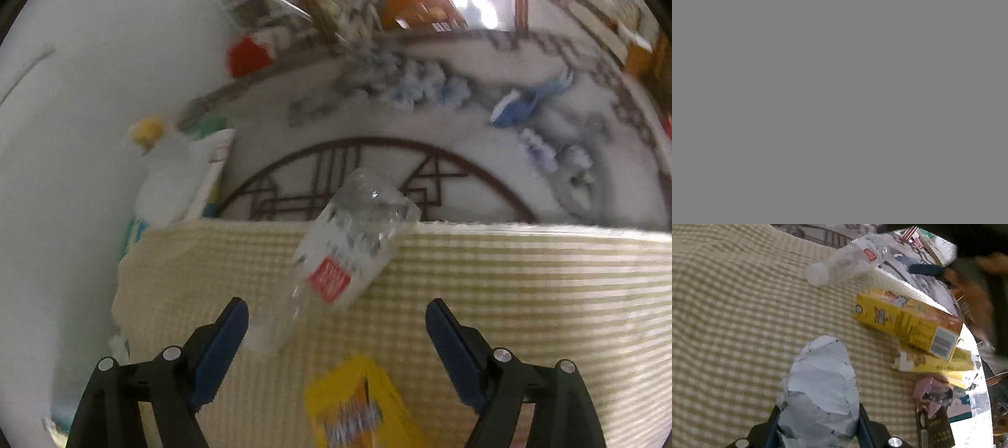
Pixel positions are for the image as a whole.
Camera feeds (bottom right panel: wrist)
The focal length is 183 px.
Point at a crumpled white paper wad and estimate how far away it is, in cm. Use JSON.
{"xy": [821, 396], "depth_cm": 9.9}
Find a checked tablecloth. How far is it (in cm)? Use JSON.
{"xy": [702, 309], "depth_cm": 15.9}
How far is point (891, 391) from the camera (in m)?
0.21
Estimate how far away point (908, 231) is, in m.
0.51
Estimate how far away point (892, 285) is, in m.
0.31
